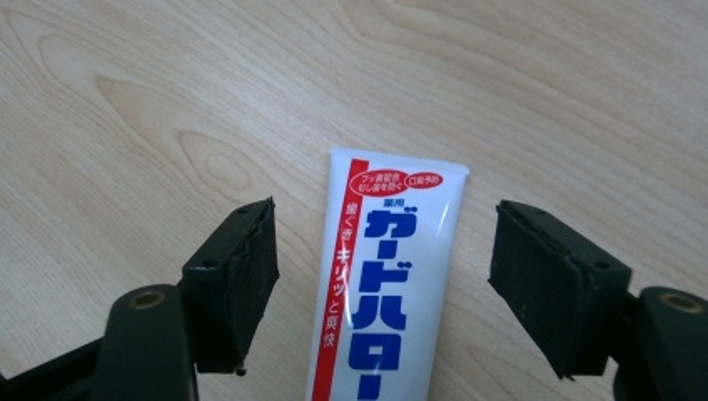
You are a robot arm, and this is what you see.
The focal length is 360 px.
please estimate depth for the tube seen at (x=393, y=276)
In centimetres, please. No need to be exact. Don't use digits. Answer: Fourteen centimetres
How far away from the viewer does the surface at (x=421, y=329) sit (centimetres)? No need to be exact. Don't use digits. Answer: Thirteen centimetres
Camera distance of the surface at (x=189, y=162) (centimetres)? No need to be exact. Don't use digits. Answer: Seventeen centimetres
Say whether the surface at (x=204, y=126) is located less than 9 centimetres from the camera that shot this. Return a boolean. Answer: False
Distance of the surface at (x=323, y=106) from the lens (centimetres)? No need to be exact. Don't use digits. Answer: Seventeen centimetres
